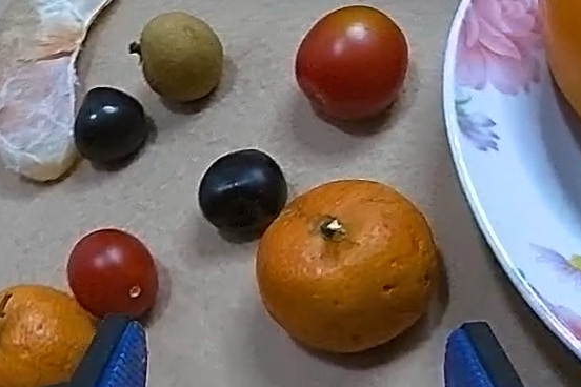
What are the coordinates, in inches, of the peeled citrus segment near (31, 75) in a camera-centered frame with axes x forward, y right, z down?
[8.4, -3.6, -1.3]

